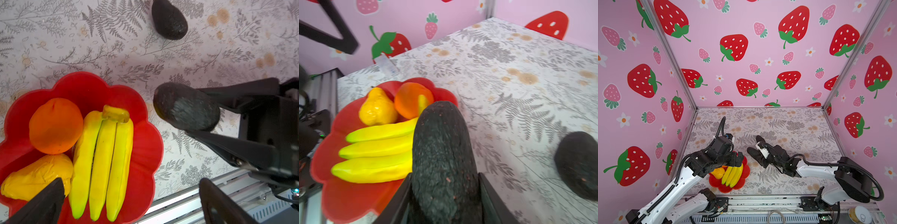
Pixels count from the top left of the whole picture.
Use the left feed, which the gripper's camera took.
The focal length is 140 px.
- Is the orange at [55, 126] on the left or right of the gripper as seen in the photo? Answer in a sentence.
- The side of the gripper that the orange at [55, 126] is on is the left.
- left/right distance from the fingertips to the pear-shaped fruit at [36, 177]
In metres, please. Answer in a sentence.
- I need to move sideways to line up with the pear-shaped fruit at [36, 177], and the move is 0.127 metres to the left.
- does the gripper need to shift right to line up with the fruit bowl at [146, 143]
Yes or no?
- Yes
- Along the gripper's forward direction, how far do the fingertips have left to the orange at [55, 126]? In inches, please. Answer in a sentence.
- The forward distance from the fingertips along the gripper's pointing direction to the orange at [55, 126] is 4.0 inches.
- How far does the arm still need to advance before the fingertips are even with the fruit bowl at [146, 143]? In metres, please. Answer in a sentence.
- Depth-wise, along the approach, the fruit bowl at [146, 143] lies in front of the fingers by 0.133 metres.
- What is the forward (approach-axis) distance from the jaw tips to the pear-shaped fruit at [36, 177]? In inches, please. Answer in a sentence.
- The axial distance from the jaws to the pear-shaped fruit at [36, 177] is 2.5 inches.
